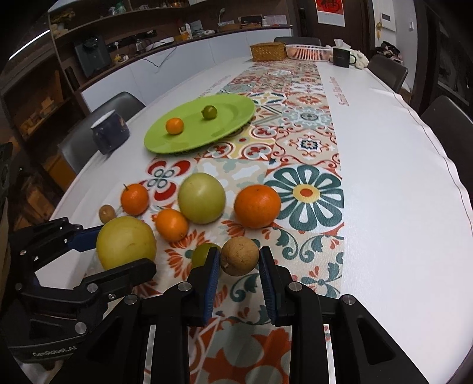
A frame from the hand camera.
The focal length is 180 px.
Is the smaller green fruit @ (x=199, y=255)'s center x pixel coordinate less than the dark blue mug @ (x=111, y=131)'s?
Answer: No
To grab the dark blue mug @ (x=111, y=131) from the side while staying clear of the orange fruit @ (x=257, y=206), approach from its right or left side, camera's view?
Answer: Left
